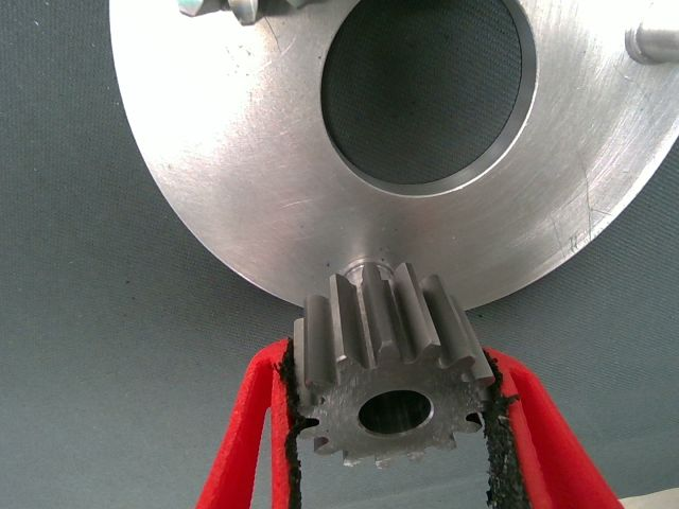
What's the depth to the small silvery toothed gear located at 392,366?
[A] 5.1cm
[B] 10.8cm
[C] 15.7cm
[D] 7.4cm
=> D
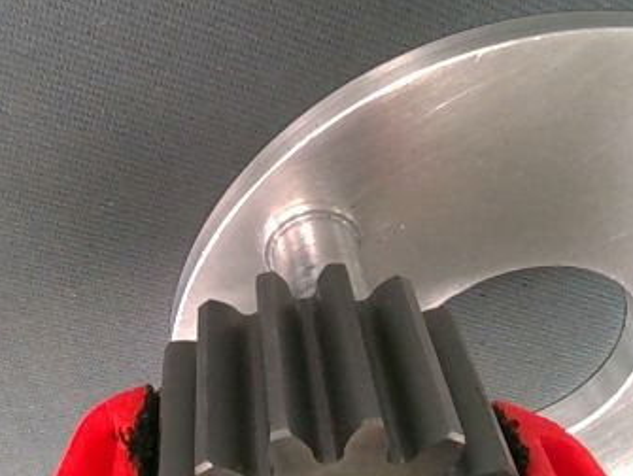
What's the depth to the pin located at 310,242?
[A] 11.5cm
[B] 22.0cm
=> A
